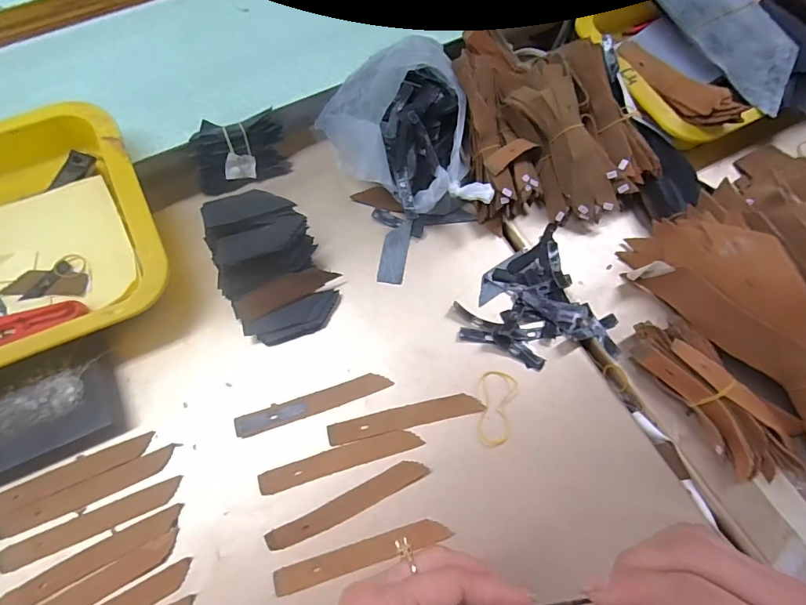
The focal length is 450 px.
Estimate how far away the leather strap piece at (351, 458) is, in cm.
34.9
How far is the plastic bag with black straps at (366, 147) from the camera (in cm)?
41.3
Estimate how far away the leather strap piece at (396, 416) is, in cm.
36.1
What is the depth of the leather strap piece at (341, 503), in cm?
33.7
